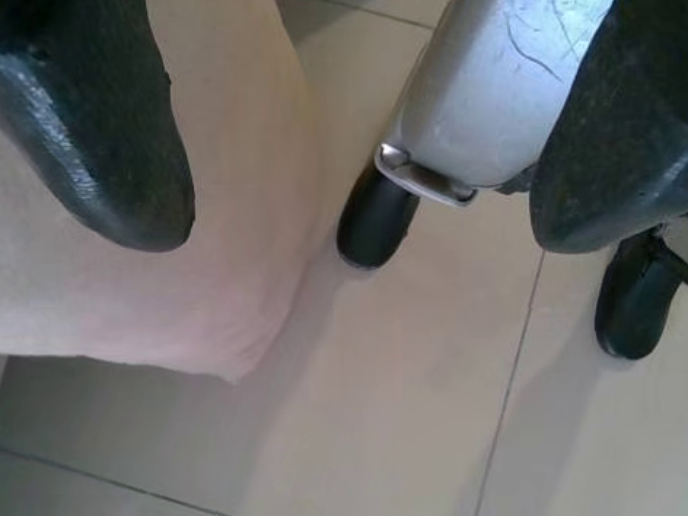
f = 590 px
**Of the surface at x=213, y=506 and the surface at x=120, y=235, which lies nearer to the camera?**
the surface at x=120, y=235

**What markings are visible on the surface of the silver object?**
It bears several thin, dark, scratch-like lines.

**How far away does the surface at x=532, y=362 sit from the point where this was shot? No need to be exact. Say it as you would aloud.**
sixty-four centimetres

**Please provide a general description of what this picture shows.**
The picture shows a downward view of a tiled floor with a large, smooth beige object resembling a pillow on the left, a silver object with black foot-like parts near it on the right, and dark gripper fingers at the upper edges.

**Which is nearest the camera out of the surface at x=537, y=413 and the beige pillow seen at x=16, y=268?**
the beige pillow seen at x=16, y=268

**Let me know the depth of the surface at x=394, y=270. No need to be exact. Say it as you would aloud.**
sixty-six centimetres

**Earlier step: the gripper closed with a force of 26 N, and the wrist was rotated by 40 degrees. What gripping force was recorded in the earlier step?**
26 N

